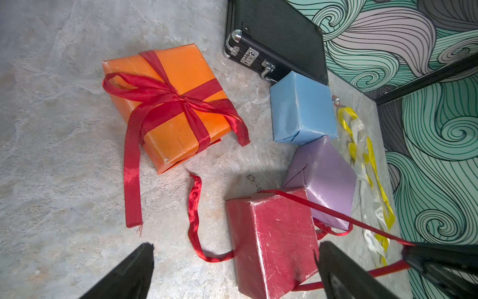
> Which way in the image, up or down, should the robot move the glossy red box at <271, 224> to put it at the light blue box at <301, 98>?
Up
> Does the tied red bow at <163, 103> appear to the right of the jaws?
Nope
> To head to the orange box at <171, 144>, should the glossy red box at <271, 224> move down or up in the image?
Up
> Which direction, right or left, takes the gripper closer to the glossy red box at <271, 224>?
Right
> In the wrist camera image, which vertical direction is the tied red bow at <163, 103> from the glossy red box at <271, 224>? Reply with down or up.
Up
> On which side of the light blue box at <301, 98> do the gripper's jaws appear in the photo, left or right?
Left
> Which lateral direction should the end effector move to line up with the orange box at <171, 144>?
Left
